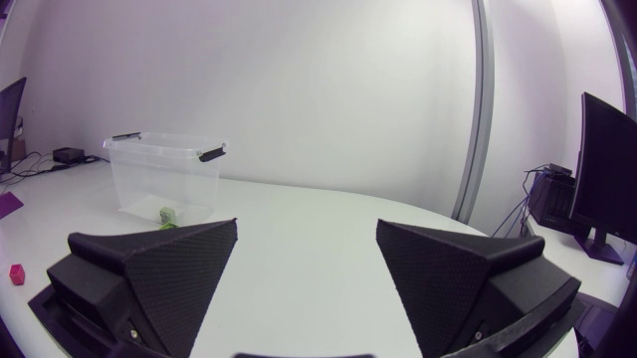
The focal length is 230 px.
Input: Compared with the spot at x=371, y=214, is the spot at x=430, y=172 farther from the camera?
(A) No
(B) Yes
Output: B
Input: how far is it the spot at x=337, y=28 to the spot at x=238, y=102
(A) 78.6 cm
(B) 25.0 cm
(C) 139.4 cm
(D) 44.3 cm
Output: D
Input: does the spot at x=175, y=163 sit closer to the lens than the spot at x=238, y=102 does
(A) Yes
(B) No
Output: A
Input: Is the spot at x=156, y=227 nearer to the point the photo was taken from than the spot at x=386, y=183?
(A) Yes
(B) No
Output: A
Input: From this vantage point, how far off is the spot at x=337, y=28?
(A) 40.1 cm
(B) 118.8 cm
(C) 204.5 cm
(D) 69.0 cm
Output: D
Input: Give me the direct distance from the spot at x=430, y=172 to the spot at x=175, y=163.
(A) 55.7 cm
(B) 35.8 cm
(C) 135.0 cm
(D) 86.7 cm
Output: D
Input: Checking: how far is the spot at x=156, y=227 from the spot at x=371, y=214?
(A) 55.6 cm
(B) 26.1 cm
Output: A
